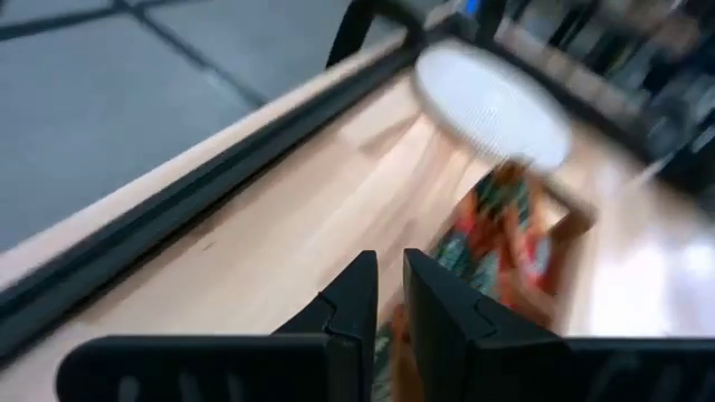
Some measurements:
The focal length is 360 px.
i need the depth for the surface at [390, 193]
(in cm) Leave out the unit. 27.4
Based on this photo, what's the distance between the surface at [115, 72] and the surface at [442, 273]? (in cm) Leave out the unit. 169.4
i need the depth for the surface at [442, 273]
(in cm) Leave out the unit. 8.7
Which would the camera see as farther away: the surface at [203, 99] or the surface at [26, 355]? surface at [203, 99]
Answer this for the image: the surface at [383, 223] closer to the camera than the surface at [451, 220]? No.
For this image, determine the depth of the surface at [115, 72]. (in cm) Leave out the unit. 137.9
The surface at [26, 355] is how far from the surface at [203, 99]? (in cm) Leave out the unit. 148.3
